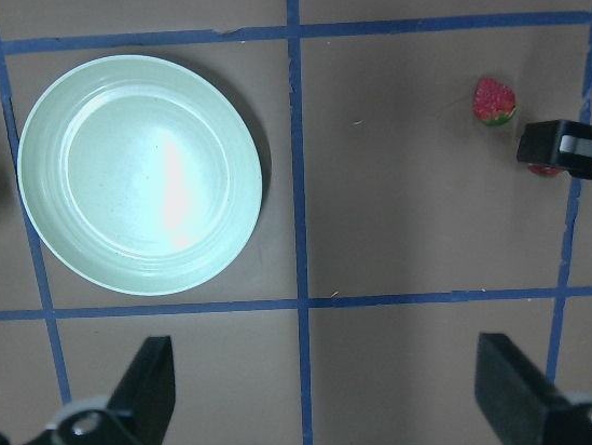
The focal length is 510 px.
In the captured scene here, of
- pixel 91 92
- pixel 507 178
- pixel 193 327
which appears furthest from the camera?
pixel 193 327

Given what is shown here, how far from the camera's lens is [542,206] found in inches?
17.51

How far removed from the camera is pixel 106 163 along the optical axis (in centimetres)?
42.2

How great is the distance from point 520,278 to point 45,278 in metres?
0.436

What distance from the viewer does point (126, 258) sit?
0.445 m

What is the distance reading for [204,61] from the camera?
40.3 centimetres

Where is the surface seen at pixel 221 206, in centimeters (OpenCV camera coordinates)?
(-6.4, -1.3, 43.2)

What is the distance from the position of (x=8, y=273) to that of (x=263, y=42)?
0.311 metres

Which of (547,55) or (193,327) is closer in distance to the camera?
(547,55)

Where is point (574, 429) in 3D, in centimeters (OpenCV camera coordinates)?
(5.3, 4.0, 9.7)

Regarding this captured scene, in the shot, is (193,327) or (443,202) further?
(193,327)

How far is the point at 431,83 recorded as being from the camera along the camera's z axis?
411 millimetres

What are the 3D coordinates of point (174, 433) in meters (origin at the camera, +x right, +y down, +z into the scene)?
(-0.125, 0.217, 0.516)

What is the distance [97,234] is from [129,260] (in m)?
0.036

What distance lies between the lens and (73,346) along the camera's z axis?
1.585ft

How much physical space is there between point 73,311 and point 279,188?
0.228 m

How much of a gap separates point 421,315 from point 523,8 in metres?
0.274

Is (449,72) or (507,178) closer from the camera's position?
(449,72)

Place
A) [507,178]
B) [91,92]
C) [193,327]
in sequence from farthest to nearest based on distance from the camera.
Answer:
1. [193,327]
2. [507,178]
3. [91,92]

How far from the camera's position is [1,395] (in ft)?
1.640

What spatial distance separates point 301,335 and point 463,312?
15.4cm

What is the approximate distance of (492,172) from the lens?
0.434 metres

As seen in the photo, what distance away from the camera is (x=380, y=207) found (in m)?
0.443
